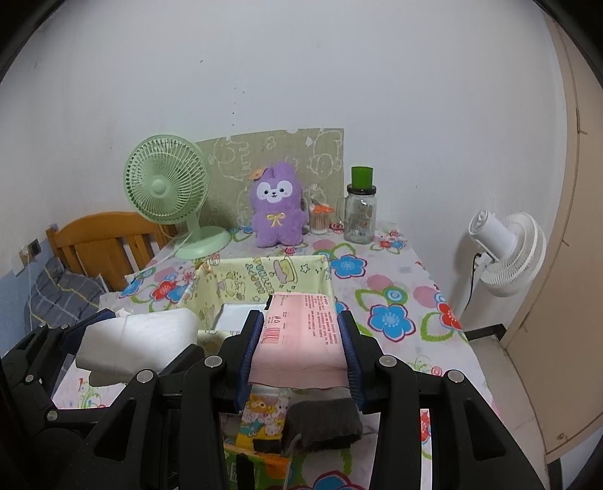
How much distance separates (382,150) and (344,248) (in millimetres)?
305

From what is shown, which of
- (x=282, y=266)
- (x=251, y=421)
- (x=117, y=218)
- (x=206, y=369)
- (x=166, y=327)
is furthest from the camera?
(x=117, y=218)

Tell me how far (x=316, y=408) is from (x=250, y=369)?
0.175 meters

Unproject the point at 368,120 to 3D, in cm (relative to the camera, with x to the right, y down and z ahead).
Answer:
(18.7, -37.4, 53.0)

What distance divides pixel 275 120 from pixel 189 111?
0.263 metres

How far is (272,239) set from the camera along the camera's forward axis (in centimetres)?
56.7

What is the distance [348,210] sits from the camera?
54.2 cm

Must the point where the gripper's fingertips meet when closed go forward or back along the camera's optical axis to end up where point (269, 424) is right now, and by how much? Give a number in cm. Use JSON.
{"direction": "forward", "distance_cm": 7.3}

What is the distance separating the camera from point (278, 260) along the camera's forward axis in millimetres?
347

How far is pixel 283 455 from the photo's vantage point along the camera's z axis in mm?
168

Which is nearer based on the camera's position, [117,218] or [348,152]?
[348,152]

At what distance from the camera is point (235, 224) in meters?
0.705

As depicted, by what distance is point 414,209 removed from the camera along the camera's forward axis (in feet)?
2.140

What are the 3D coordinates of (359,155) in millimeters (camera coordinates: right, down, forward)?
(165, -284, 584)

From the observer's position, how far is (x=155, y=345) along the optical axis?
118 mm

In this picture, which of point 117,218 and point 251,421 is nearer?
point 251,421

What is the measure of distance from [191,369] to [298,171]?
61.7 cm

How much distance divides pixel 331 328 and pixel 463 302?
783 mm

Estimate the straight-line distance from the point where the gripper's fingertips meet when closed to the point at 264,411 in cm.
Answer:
16.2

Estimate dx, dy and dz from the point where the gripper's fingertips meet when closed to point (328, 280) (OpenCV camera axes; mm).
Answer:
(35, -8, 163)

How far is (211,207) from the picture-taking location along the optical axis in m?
0.678

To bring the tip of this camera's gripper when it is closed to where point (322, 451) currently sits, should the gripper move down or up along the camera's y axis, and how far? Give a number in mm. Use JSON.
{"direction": "down", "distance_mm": 172}

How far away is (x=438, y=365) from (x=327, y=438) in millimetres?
192

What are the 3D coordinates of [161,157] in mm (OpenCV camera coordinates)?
(-291, -211, 392)

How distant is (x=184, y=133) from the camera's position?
0.554 metres

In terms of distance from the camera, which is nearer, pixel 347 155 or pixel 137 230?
pixel 347 155

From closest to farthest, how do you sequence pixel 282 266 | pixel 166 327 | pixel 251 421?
1. pixel 166 327
2. pixel 251 421
3. pixel 282 266
